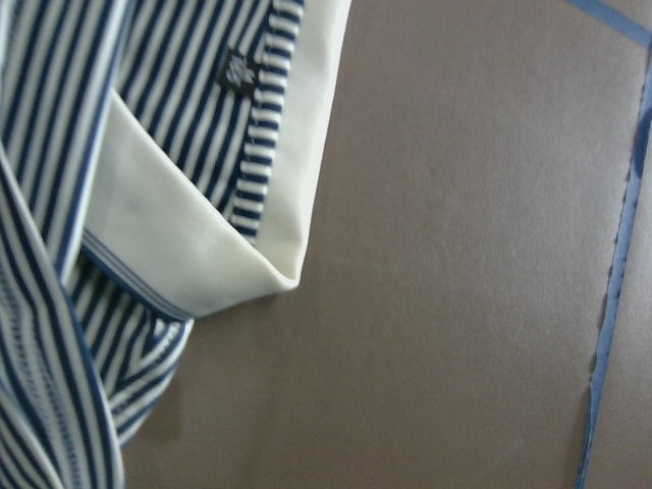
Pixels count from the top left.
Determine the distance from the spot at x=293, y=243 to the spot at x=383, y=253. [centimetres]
4.6 centimetres

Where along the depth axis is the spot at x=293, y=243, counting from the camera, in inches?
7.0 inches

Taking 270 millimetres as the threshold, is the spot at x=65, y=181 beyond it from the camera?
nope

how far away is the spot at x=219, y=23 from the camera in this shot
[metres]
0.169 metres

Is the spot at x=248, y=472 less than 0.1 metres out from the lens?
nope

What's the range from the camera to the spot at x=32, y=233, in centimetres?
14.1 centimetres

